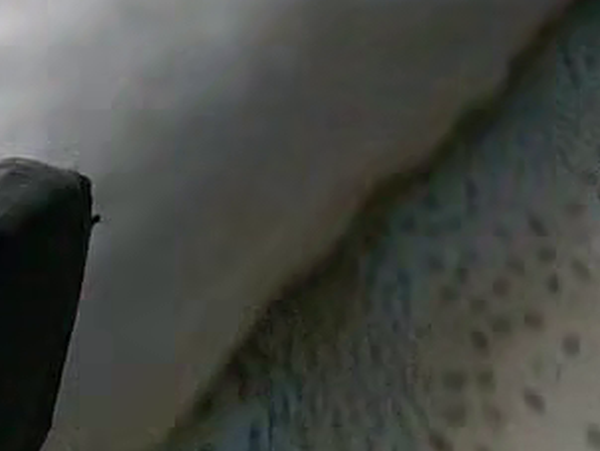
> How much farther from the camera is the spot at pixel [352, 324] than the spot at pixel [54, 0], in centimeters?
Around 11.7 cm, I think.
> Which one is more distant from the lens: the spot at pixel [207, 146] or the spot at pixel [24, 259]?
The spot at pixel [207, 146] lies farther out.
> Is the spot at pixel [94, 62] nearer the camera than the spot at pixel [471, 310] is?
Yes
> From where this photo was taken, how far away is the spot at pixel [157, 98], in centimeters?
The camera is 16.2 cm from the spot at pixel [157, 98].
